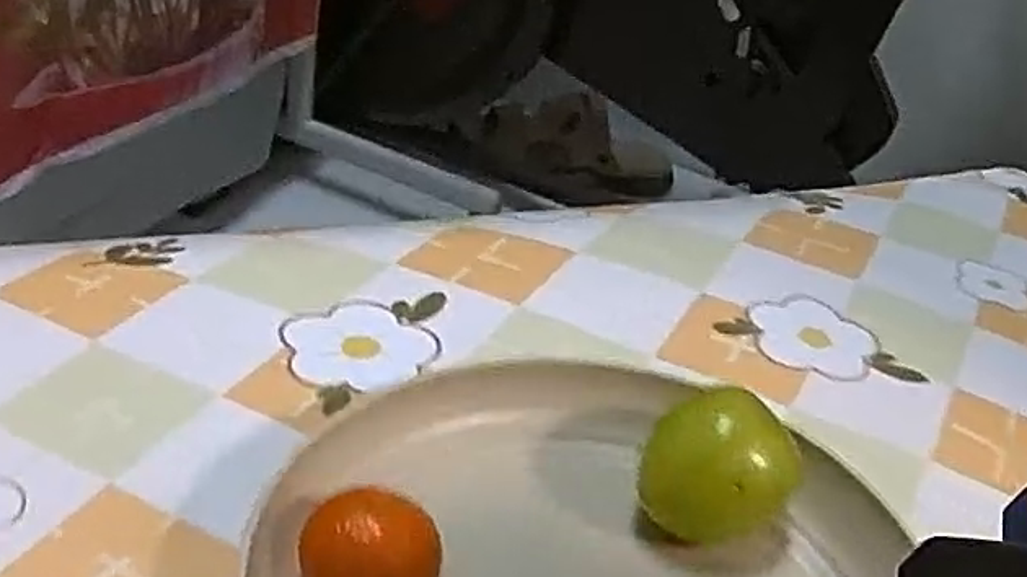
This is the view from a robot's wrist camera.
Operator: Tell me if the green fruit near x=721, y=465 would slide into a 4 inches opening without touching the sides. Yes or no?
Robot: Yes
